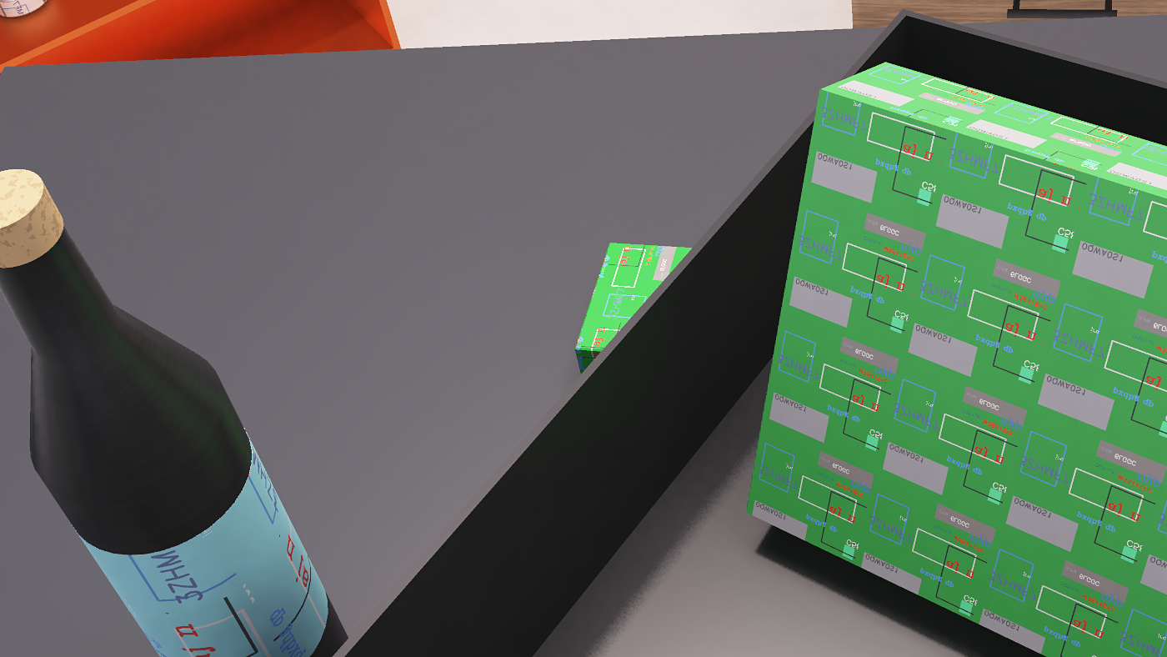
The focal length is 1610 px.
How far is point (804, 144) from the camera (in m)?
0.768
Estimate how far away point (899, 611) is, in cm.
71.3
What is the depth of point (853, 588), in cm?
72.5
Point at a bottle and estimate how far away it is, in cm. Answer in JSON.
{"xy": [152, 459], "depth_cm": 58.8}
